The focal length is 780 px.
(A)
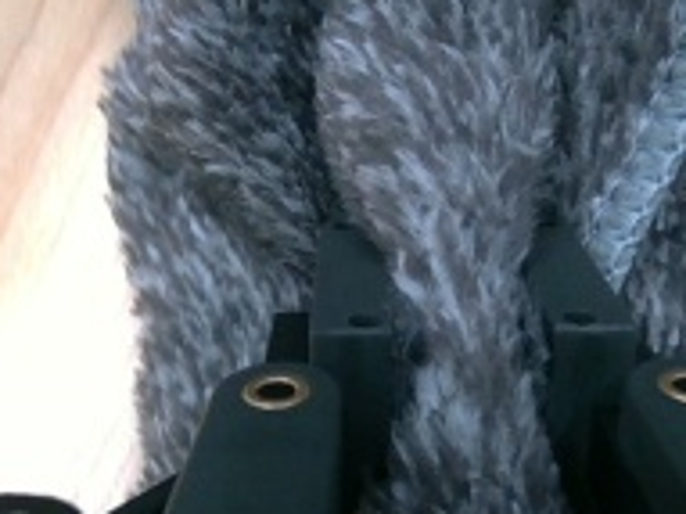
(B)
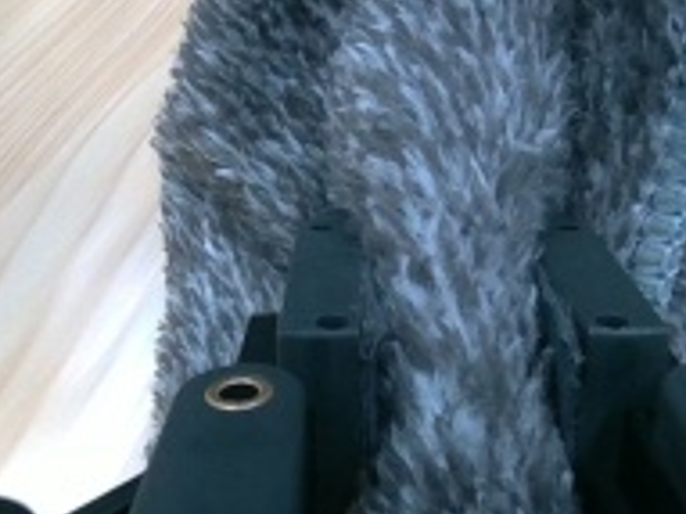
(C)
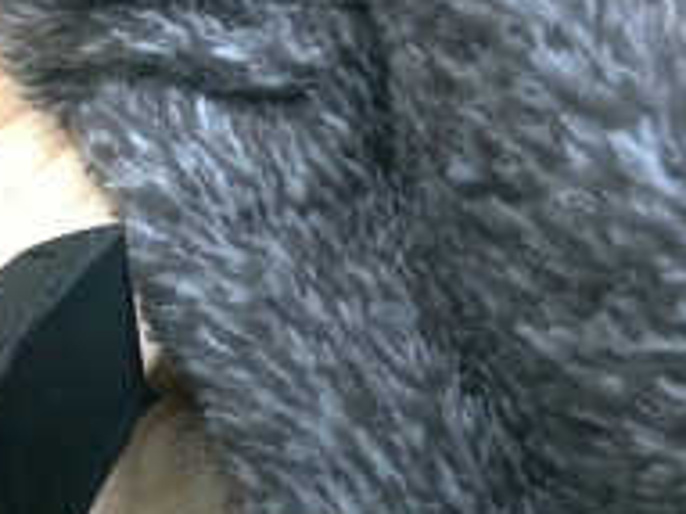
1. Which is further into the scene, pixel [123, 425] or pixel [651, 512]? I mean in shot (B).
pixel [123, 425]
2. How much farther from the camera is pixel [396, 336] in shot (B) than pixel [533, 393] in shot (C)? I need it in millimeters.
22
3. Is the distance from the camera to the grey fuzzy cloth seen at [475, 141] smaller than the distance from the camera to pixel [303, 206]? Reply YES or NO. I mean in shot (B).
YES
